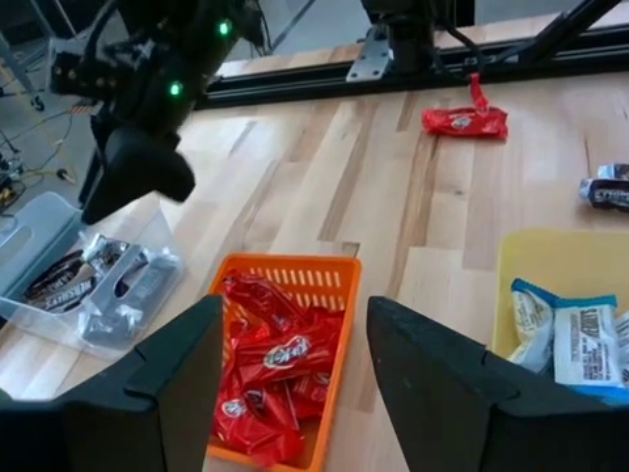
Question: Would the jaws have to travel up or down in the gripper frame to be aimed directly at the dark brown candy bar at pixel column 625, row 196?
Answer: Down.

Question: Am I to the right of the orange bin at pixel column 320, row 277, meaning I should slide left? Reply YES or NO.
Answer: NO.

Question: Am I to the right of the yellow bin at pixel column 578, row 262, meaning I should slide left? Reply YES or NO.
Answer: NO.

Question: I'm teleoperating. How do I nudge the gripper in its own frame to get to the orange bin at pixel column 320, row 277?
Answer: Right 0.037 m, then down 0.083 m, then forward 0.201 m.

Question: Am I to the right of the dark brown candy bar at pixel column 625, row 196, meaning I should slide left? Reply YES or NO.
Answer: NO.

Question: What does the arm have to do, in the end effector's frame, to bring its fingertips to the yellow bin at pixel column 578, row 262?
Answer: Right 0.195 m, then down 0.050 m, then forward 0.153 m.

